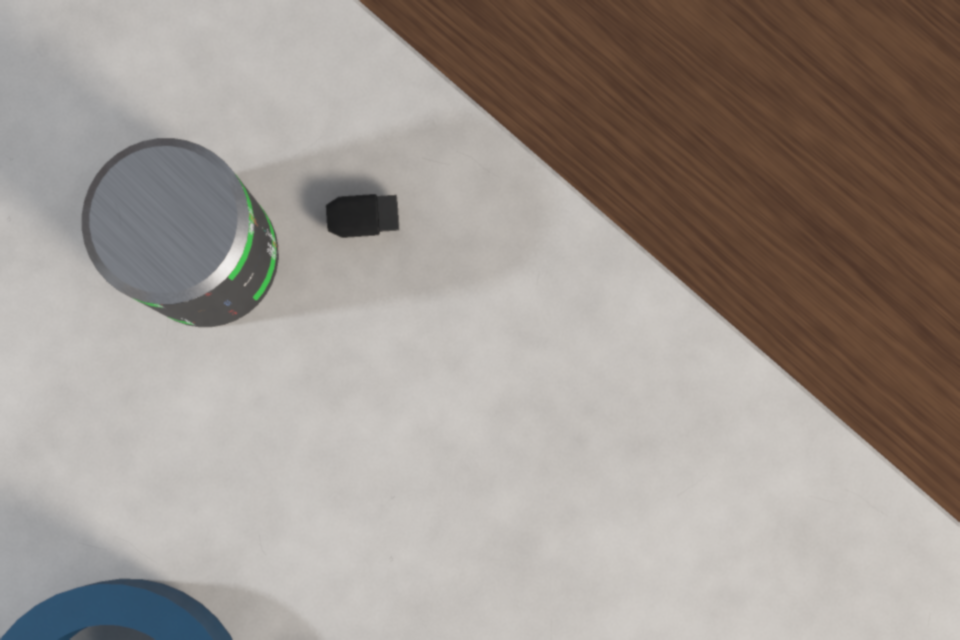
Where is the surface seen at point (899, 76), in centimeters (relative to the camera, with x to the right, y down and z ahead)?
(35.3, -20.5, 163.9)

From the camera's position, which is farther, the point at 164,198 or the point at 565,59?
the point at 565,59

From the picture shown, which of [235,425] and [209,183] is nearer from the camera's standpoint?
[209,183]

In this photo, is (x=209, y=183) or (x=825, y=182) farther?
(x=825, y=182)

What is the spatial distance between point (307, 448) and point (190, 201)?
0.519 ft

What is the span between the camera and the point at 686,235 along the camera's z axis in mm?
1628

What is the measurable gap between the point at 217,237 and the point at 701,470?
9.94 inches

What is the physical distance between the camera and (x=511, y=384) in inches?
34.57

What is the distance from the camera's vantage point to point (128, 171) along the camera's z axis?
763mm

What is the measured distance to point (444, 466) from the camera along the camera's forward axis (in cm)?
87.5

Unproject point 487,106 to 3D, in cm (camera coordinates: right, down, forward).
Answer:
(0.6, -17.9, 163.7)

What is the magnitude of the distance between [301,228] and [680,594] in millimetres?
237

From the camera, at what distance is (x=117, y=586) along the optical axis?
823 millimetres

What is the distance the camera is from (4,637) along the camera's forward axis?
2.694 ft

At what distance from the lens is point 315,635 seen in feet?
2.850

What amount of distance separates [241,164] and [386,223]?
0.073 m

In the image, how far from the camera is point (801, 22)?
1643 millimetres
